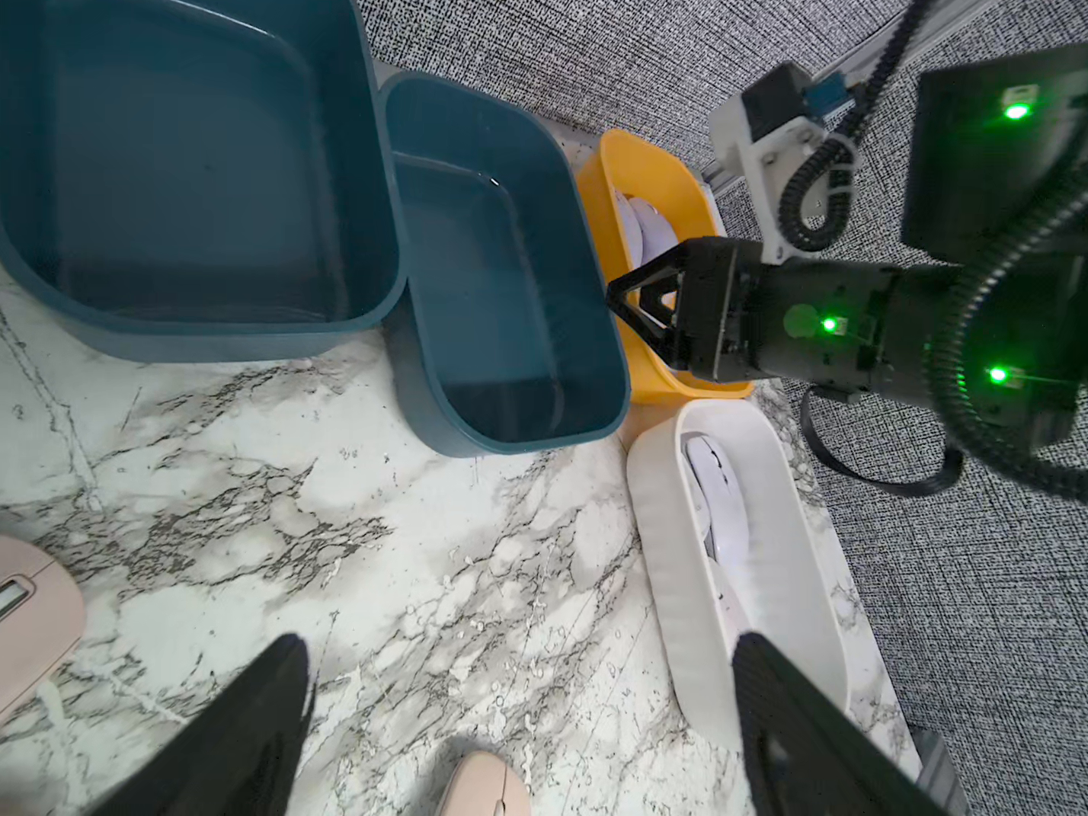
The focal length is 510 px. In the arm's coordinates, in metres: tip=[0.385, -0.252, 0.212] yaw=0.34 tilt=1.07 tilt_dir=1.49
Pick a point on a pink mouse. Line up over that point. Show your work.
Pink mouse: at (484, 783)
Going straight down, the gripper lands at: (254, 645)
Error right in the picture: about 0.117 m
Error up in the picture: about -0.058 m
Picture right, in the arm's axes = (cos(yaw), sin(yaw)) = (cos(0.34), sin(0.34)) = (0.943, 0.333)
Picture up, in the arm's axes = (-sin(yaw), cos(yaw)) = (-0.333, 0.943)
Move = error right * picture right + error up * picture up = 0.117 * (0.943, 0.333) + (-0.058) * (-0.333, 0.943) = (0.130, -0.016) m
Goal = tip + move = (0.385, -0.252) + (0.130, -0.016) = (0.515, -0.268) m
Distance to move = sqrt(0.130^2 + (-0.016)^2) = 0.131 m
Lined up to begin with (within 0.02 m)? 0.131 >= 0.02, so no
